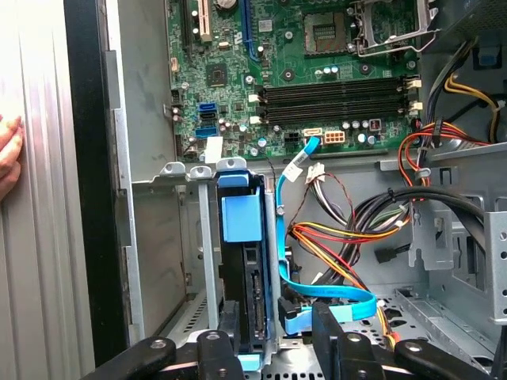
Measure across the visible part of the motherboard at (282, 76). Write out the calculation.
Actual size ≈ 24.5 cm
Endpoints: (170, 81), (417, 72)
Size in pixels = √((417 − 170)² + (81 − 72)²) = 247 px
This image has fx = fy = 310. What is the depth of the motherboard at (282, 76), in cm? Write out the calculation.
Depth = focal length × actual size / size in pixels = 310 × 24.5 / 247 = 30.7 cm
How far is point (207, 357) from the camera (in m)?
0.09
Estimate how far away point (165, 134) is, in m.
0.30
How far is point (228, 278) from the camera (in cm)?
18.4
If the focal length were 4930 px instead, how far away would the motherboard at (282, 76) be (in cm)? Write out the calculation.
Depth = focal length × actual size / size in pixels = 4930 × 24.5 / 247 = 489.0 cm
